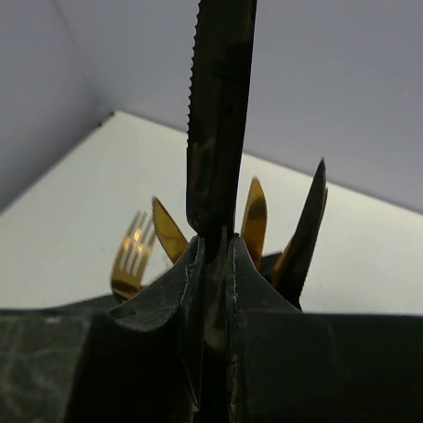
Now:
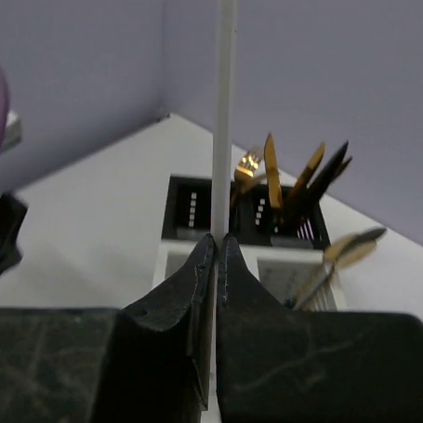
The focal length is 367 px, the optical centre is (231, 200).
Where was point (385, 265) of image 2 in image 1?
out of view
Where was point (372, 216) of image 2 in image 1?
out of view
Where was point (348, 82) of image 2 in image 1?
[333, 0]
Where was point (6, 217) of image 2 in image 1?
moved
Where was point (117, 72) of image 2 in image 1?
[1, 84]
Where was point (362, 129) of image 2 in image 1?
[380, 82]
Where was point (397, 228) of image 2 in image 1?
out of view
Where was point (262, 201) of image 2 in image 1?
hidden
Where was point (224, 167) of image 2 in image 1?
moved
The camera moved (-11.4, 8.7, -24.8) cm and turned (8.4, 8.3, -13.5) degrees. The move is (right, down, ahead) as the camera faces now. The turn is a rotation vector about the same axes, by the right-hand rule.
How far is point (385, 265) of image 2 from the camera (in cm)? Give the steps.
In image 1: out of view, so can't triangulate
Estimated depth ≈ 57.0 cm
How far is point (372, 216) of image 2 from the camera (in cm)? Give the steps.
In image 1: out of view, so can't triangulate
Estimated depth ≈ 65.0 cm
